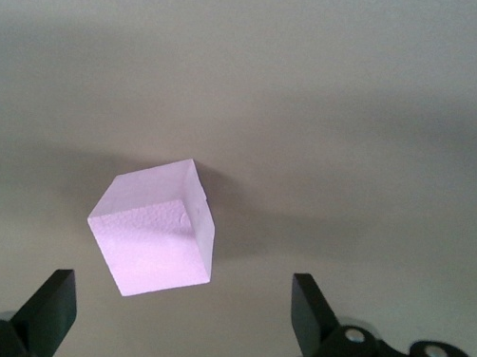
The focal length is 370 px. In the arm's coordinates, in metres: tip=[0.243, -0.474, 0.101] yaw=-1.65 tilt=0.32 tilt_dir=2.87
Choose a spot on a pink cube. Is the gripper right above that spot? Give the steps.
Pink cube: at (154, 229)
Going straight down, the gripper lands at: (195, 221)
Offset right in the image ≈ -0.022 m
Offset up in the image ≈ -0.001 m
Image right, in the arm's axes = (cos(yaw), sin(yaw)) = (cos(-1.65), sin(-1.65)) = (-0.079, -0.997)
Image up, in the arm's axes = (-sin(yaw), cos(yaw)) = (0.997, -0.079)
Move = offset right * image right + offset up * image up = -0.022 * (-0.079, -0.997) + (-0.001) * (0.997, -0.079) = (0.001, 0.022) m
Goal = tip + move = (0.243, -0.474) + (0.001, 0.022) = (0.244, -0.452) m
Length of the move = sqrt(0.001^2 + 0.022^2) = 0.022 m
Lined up (within 0.02 m)? 0.022 >= 0.02, so no
